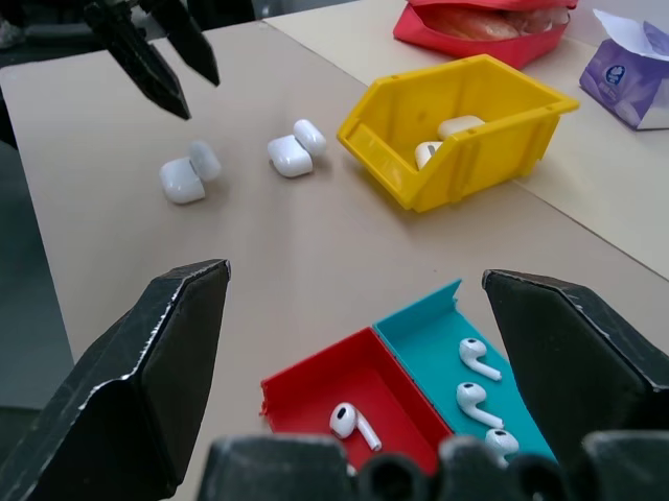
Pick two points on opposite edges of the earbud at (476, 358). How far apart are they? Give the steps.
Physical size ≈ 2.5 cm
Endpoints: (465, 338), (486, 376)
Apparent size = √((486 − 465)² + (376 − 338)²) = 43 px
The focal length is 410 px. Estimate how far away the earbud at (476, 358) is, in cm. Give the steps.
Distance from the camera = focal length × physical size ÷ apparent size = 410 × 2.5 ÷ 43 = 23.8 cm
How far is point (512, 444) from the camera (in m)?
0.215
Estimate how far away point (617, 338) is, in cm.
6.3
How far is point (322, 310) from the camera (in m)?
0.283
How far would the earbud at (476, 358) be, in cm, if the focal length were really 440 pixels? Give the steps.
Distance from the camera = focal length × physical size ÷ apparent size = 440 × 2.5 ÷ 43 = 25.6 cm
